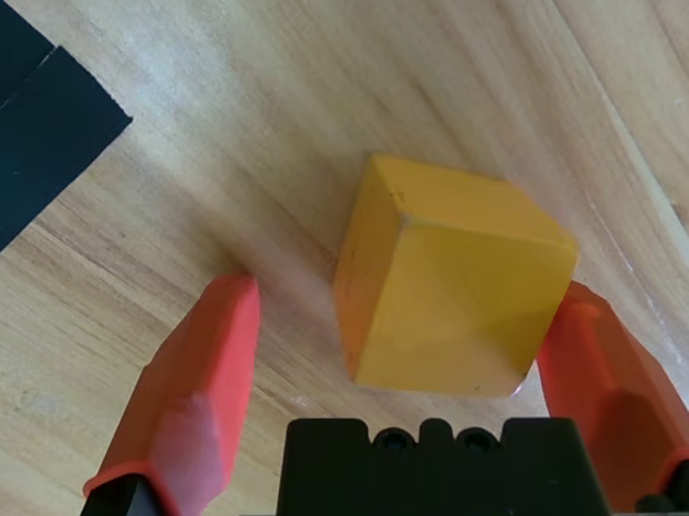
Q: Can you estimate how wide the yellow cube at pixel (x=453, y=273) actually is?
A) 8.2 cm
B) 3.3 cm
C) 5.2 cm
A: C)
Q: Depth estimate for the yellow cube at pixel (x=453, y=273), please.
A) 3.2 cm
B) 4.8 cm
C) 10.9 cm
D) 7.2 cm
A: C)
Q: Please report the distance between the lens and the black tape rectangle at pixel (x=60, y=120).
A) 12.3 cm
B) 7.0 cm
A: A)
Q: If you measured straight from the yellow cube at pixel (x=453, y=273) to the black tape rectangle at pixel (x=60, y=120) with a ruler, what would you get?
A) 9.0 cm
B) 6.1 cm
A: A)
